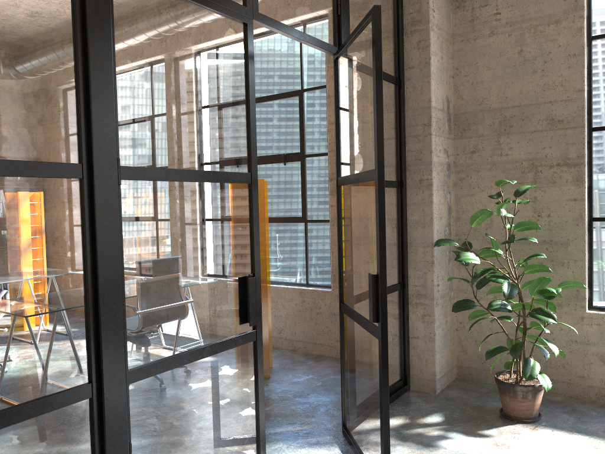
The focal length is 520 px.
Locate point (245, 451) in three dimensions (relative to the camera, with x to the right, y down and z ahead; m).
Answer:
(-0.27, 1.06, 2.48)

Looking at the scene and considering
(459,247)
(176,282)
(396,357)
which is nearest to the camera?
(176,282)

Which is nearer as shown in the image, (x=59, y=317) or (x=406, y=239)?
(x=59, y=317)

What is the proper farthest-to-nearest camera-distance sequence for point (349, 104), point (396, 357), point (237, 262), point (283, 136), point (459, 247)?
point (283, 136)
point (396, 357)
point (459, 247)
point (349, 104)
point (237, 262)

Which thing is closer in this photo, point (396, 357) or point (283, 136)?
point (396, 357)

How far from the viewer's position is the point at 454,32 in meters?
4.09

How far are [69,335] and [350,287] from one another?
1.61m

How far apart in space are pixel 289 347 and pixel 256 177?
3.01 meters

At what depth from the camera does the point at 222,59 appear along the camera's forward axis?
2353 millimetres

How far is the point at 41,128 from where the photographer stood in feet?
5.50

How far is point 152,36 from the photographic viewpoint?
6.67ft

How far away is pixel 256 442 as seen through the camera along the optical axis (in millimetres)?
2550

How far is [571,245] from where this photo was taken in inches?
145

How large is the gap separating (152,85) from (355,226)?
4.24 ft

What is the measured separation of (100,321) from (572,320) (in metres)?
3.24

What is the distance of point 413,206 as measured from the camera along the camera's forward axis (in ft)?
12.8

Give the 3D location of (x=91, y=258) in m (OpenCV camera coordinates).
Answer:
(-0.73, 0.11, 1.81)

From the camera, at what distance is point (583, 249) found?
144 inches

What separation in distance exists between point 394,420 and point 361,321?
41.5 inches

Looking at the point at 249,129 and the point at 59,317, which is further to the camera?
the point at 249,129

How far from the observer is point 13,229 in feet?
5.26

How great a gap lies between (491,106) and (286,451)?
2.83m

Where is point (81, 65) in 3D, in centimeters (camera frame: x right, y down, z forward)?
(-75, -55, 178)
